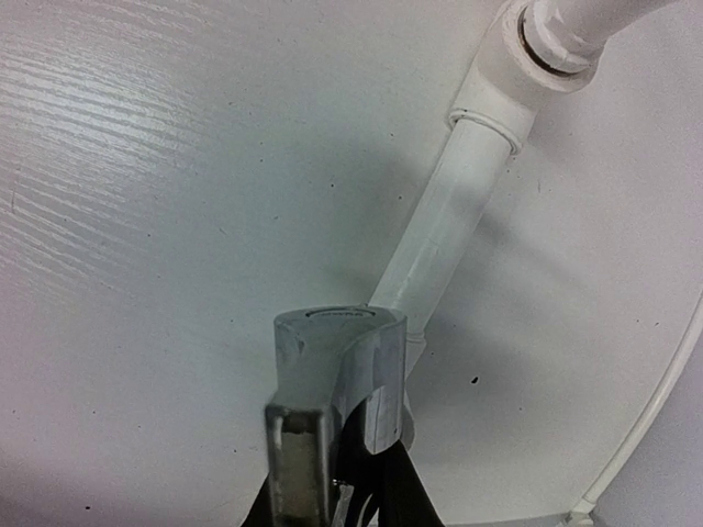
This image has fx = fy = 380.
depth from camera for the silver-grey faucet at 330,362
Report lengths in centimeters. around 6.2cm
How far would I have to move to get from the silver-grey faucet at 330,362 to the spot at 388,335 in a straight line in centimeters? around 1.9cm
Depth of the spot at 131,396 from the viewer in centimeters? around 14.8cm
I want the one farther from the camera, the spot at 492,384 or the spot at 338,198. the spot at 492,384
